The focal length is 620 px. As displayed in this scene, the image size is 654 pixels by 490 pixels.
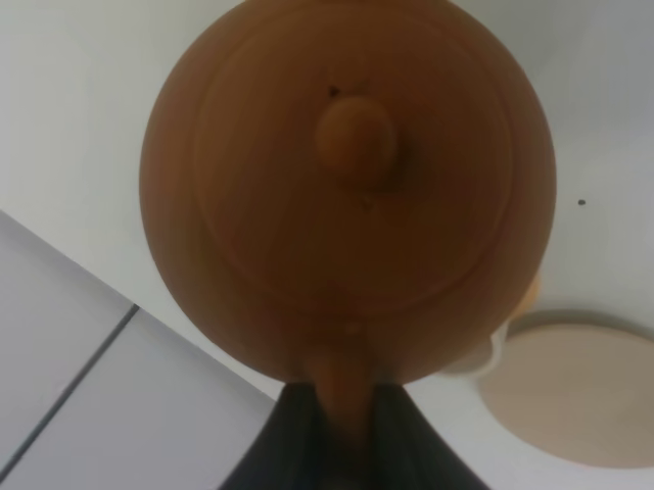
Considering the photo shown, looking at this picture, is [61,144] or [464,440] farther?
[464,440]

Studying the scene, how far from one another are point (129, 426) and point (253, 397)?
0.269 feet

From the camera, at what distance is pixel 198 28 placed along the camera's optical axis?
0.250 meters

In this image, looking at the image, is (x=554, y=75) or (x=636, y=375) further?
(x=636, y=375)

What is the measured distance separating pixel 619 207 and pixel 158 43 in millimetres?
198

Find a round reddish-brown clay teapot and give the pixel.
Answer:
(347, 195)

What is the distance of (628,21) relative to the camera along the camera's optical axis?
0.632ft

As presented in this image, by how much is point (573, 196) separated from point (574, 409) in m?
0.126

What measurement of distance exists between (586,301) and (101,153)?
0.251 m

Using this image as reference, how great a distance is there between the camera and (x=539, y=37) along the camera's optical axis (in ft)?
0.676

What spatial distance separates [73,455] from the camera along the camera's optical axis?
0.392 metres

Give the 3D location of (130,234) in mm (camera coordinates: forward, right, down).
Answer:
(369, -115, -5)

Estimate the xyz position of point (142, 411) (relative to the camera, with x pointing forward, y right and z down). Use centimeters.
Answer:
(41.1, -12.0, 11.1)

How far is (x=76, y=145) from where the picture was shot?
33.0 centimetres

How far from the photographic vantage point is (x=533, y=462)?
39.0cm

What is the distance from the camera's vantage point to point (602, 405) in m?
0.307

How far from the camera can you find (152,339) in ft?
1.389

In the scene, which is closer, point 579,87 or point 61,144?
point 579,87
